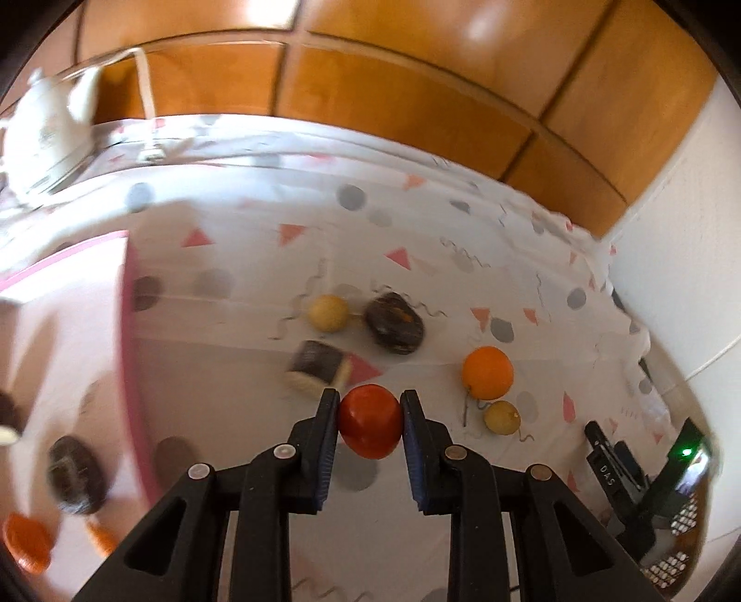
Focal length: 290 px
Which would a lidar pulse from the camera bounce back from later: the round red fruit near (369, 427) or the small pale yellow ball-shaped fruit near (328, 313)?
the small pale yellow ball-shaped fruit
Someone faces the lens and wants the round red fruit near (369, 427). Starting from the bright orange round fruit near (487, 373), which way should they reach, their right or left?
right
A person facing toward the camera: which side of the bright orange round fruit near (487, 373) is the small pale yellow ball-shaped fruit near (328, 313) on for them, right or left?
right
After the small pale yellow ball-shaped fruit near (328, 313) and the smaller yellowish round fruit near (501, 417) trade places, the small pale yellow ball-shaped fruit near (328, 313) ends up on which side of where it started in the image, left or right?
right
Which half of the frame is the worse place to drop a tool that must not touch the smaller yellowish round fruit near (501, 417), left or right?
right
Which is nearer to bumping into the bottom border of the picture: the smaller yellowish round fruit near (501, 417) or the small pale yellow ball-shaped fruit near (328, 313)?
the smaller yellowish round fruit
